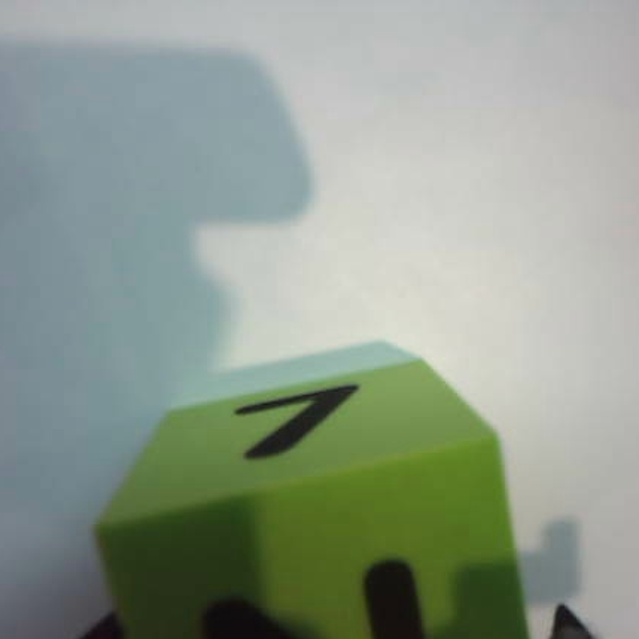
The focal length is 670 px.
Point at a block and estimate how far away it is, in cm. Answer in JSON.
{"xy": [306, 542], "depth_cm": 8.3}
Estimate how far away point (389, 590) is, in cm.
8.6
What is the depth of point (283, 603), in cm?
8.3
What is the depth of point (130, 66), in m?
0.116
